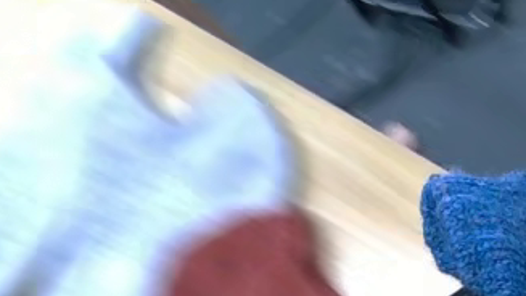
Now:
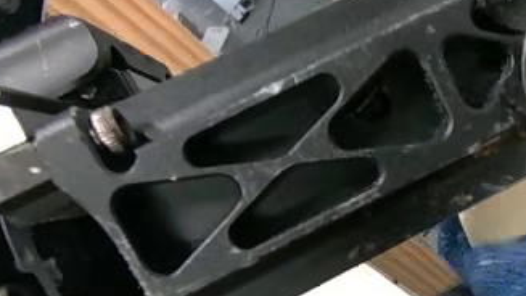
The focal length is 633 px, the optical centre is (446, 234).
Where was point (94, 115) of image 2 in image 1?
out of view
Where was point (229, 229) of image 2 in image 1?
out of view
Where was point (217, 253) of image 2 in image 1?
out of view
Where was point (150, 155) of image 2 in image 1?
out of view
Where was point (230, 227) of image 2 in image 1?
out of view
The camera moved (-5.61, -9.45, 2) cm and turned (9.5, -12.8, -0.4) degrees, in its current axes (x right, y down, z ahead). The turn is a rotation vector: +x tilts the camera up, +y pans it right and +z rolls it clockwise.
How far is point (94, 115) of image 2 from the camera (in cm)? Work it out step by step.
Match in image 1: out of view, so can't triangulate
Estimated depth: about 7.5 cm
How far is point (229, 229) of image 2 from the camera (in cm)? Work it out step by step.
Match in image 1: out of view, so can't triangulate
Estimated depth: about 7.8 cm
